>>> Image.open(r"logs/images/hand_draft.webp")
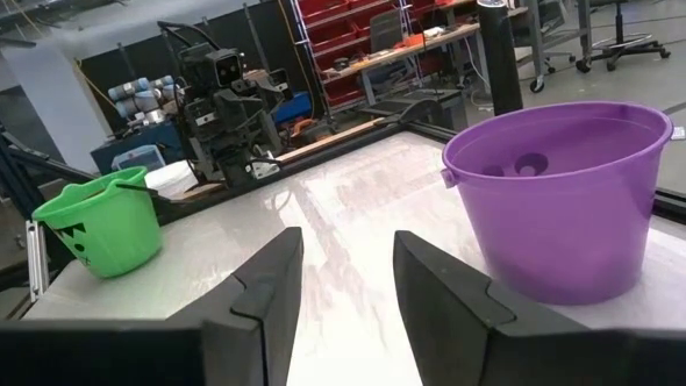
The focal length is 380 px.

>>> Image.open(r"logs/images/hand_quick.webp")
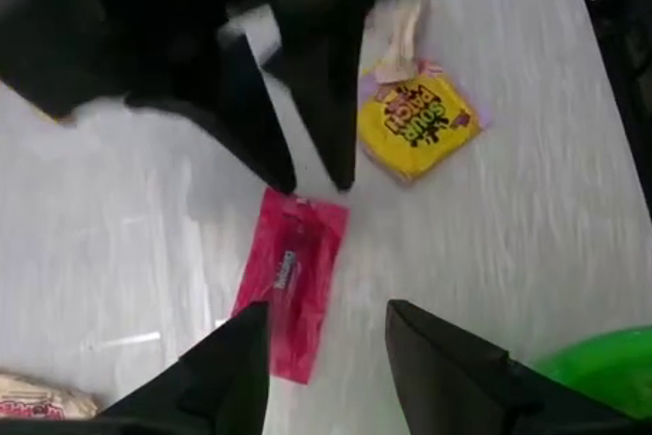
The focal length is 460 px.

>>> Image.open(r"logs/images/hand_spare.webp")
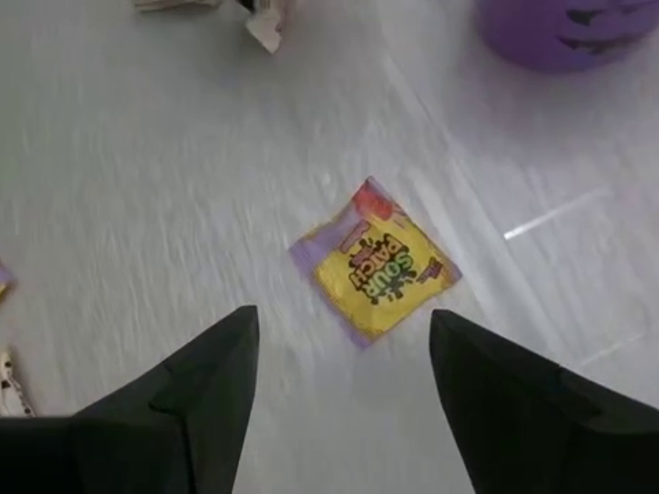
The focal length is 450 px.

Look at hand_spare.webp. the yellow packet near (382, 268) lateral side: Right
